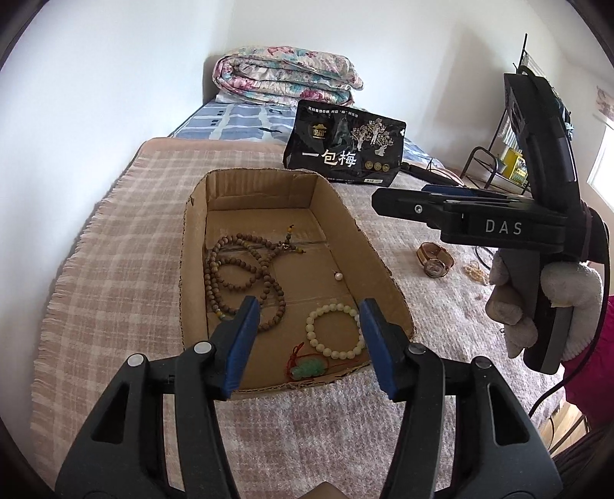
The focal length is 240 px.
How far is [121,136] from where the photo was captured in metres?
0.32

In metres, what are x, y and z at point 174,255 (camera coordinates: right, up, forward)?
(-0.157, -0.015, 0.247)

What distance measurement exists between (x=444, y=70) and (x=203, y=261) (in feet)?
7.05

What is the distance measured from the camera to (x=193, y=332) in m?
0.15

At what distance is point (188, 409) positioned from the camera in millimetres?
47

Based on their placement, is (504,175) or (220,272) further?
(504,175)

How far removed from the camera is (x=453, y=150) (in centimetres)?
186.8

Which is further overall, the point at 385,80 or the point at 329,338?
the point at 385,80

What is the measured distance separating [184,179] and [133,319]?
27.4 centimetres

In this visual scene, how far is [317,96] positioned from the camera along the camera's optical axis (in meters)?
1.02

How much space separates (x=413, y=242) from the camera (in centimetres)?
36.0

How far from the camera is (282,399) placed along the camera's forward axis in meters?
0.17

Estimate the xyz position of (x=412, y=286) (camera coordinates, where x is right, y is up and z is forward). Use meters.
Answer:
(0.136, -0.058, 0.285)

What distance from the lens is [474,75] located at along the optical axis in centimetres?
129.9

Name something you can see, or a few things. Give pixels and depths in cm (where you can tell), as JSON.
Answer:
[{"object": "small pale chain", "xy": [474, 271]}, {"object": "white bead bracelet", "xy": [336, 331]}, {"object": "long brown bead strand", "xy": [240, 276]}, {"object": "wristwatch", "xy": [436, 261], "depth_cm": 29.9}, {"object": "single pearl", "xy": [339, 276], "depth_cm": 26.6}, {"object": "plaid blanket", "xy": [115, 250], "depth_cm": 22.7}]

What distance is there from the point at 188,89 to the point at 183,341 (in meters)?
0.93

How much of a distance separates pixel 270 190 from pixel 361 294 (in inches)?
7.40

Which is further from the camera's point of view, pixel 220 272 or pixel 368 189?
pixel 368 189
